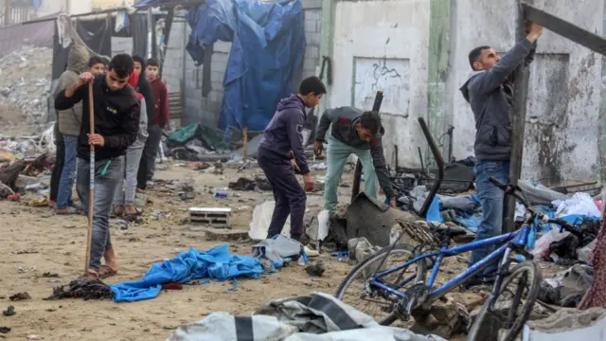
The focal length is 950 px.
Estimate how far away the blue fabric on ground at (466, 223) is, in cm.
1157.8
